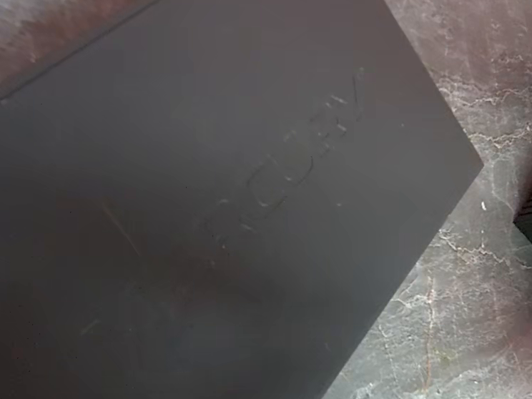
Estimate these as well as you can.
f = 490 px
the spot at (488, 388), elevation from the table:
0 centimetres.
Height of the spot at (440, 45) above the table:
0 centimetres.
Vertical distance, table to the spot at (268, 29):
3 centimetres.
